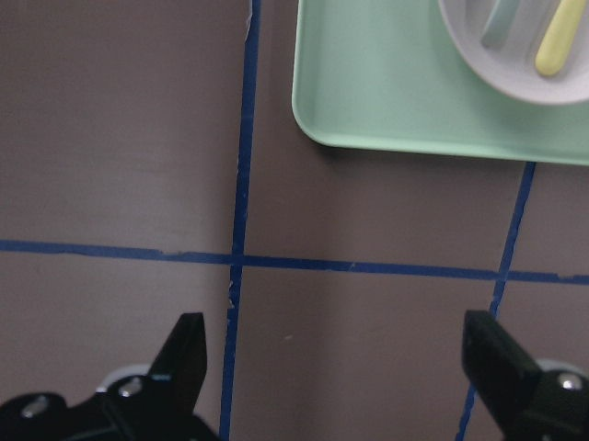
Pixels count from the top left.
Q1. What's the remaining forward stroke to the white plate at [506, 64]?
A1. about 21.7 centimetres

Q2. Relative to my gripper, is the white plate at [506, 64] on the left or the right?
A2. right

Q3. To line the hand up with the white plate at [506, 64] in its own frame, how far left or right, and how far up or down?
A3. right: 14.7 centimetres, then up: 12.1 centimetres

